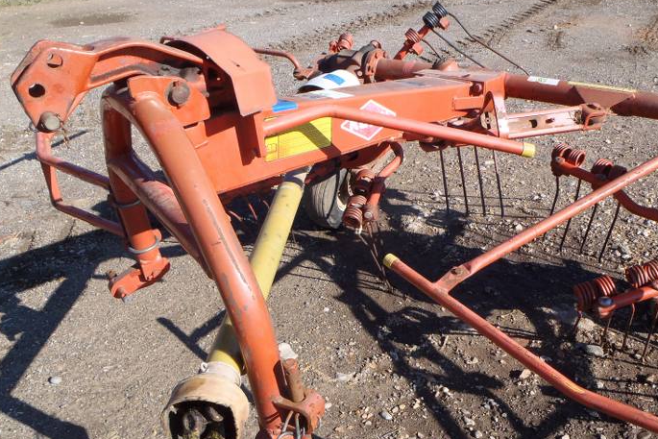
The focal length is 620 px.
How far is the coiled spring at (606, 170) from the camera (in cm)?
204.0
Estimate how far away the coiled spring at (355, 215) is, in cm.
210.0
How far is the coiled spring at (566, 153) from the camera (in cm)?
210.0
